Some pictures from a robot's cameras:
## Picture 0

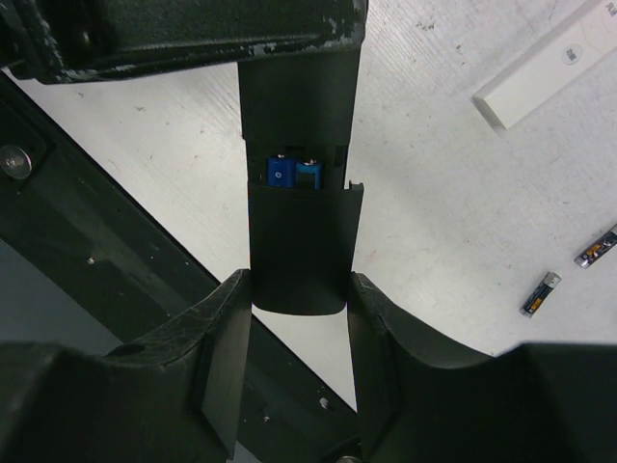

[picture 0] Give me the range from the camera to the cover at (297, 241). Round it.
The camera is 13 centimeters from the cover at (297, 241).
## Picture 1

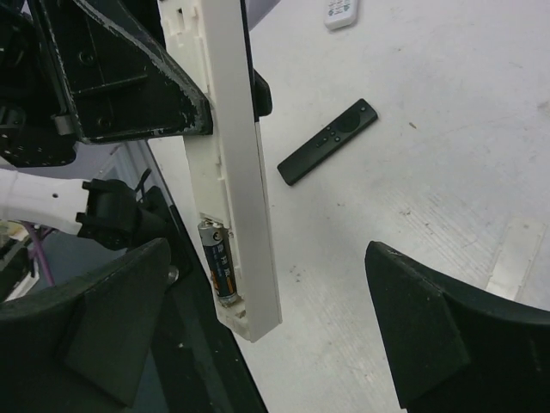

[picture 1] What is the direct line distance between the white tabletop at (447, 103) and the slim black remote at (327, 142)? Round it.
approx 15 centimeters
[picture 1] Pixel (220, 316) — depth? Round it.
It's 17 centimeters away.
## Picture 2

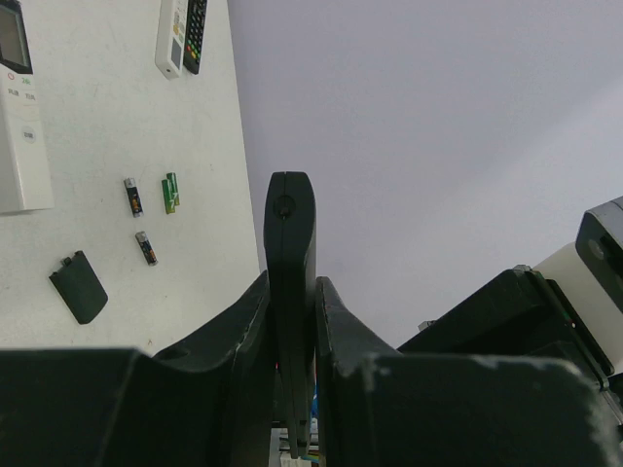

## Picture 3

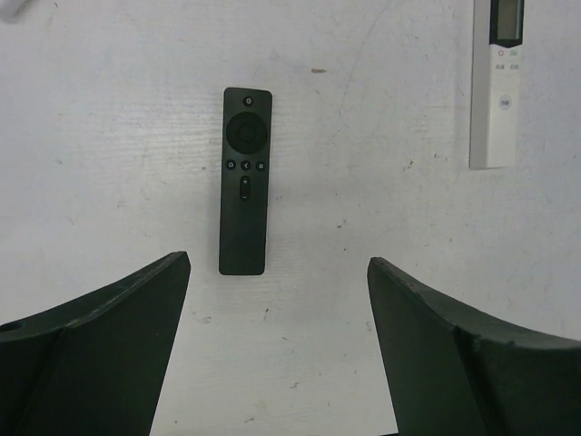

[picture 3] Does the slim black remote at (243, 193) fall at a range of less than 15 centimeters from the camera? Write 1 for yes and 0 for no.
0
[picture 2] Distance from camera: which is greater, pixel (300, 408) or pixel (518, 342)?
Looks like pixel (518, 342).
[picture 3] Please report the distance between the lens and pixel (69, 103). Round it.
Pixel (69, 103) sits about 27 centimeters away.
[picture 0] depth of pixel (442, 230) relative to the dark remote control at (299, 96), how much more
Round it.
Roughly 19 centimeters.
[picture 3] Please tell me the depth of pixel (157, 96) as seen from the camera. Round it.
28 centimeters.
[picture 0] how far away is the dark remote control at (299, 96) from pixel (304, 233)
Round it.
I'd say 4 centimeters.
